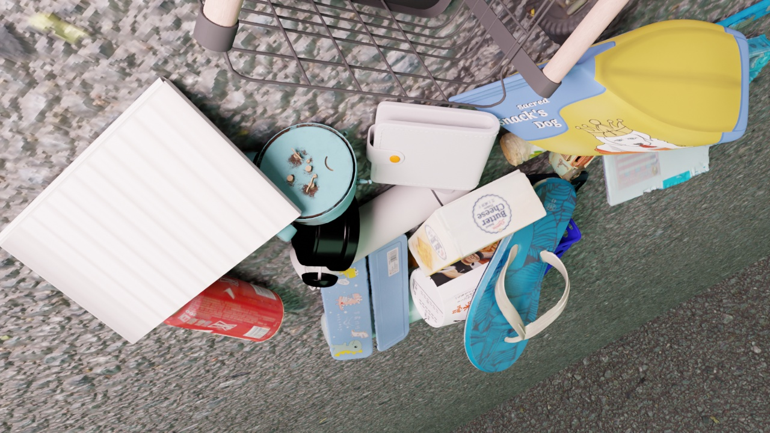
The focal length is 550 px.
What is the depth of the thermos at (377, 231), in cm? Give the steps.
Opposite edges: (306, 283), (446, 189)
Real span across the line of sight ~ 19.4 cm
Span in the image = sqrt((446 - 306)**2 + (283 - 189)**2) = 169 px
Distance = focal length * real span / span in the image = 550 * 19.4 / 169 = 63.1 cm
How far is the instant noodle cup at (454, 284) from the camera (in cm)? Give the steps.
Opposite edges: (410, 277), (496, 249)
Real span across the line of sight ~ 13.1 cm
Span in the image = sqrt((496 - 410)**2 + (277 - 249)**2) = 90 px
Distance = focal length * real span / span in the image = 550 * 13.1 / 90 = 80.1 cm
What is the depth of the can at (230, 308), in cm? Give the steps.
Opposite edges: (179, 309), (279, 327)
Real span across the line of sight ~ 11.6 cm
Span in the image = sqrt((279 - 179)**2 + (327 - 309)**2) = 102 px
Distance = focal length * real span / span in the image = 550 * 11.6 / 102 = 62.5 cm
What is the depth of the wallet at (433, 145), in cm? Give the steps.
Opposite edges: (367, 135), (492, 148)
Real span across the line of sight ~ 12.4 cm
Span in the image = sqrt((492 - 367)**2 + (148 - 135)**2) = 126 px
Distance = focal length * real span / span in the image = 550 * 12.4 / 126 = 54.1 cm
